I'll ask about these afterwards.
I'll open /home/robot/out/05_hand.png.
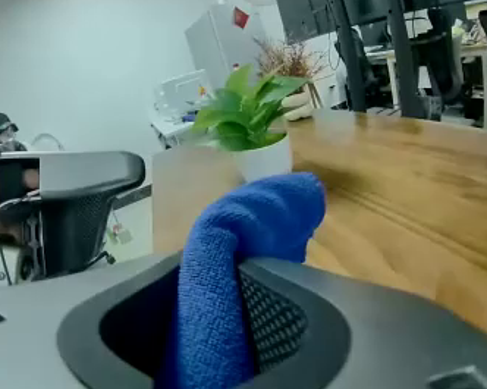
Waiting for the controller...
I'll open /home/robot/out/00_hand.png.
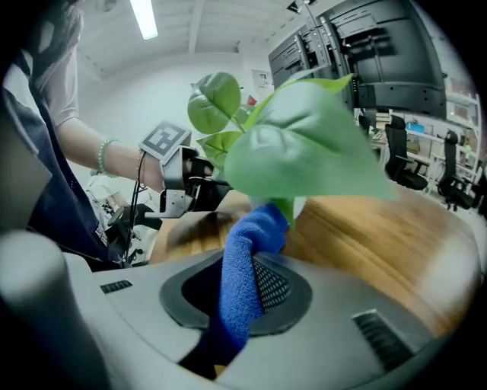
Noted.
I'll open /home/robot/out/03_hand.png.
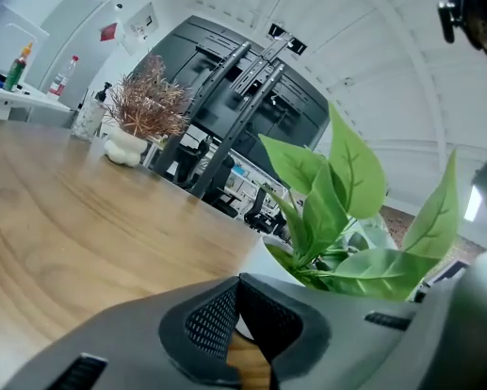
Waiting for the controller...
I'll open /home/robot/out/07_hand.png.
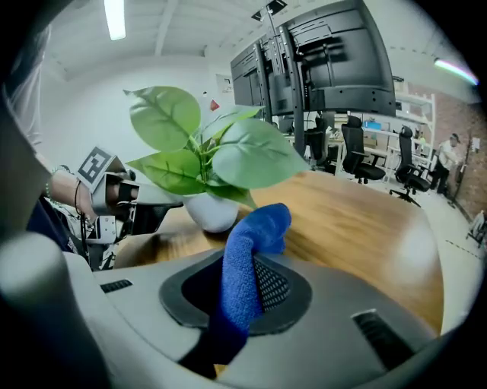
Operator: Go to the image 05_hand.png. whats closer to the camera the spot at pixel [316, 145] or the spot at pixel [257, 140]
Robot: the spot at pixel [257, 140]
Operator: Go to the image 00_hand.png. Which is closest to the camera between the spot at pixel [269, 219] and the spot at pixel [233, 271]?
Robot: the spot at pixel [233, 271]
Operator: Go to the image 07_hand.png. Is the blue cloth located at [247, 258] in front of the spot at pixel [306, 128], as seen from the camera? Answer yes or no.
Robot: yes
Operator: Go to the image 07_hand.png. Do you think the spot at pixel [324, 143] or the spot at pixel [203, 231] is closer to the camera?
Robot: the spot at pixel [203, 231]
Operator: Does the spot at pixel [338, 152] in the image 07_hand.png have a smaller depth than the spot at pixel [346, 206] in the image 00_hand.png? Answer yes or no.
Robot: no
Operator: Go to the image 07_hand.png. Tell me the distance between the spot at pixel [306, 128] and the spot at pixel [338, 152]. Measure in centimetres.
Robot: 77.3 cm
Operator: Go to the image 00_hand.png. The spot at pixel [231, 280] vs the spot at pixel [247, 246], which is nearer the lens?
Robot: the spot at pixel [231, 280]
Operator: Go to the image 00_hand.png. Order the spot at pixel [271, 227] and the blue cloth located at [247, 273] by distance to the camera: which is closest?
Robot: the blue cloth located at [247, 273]
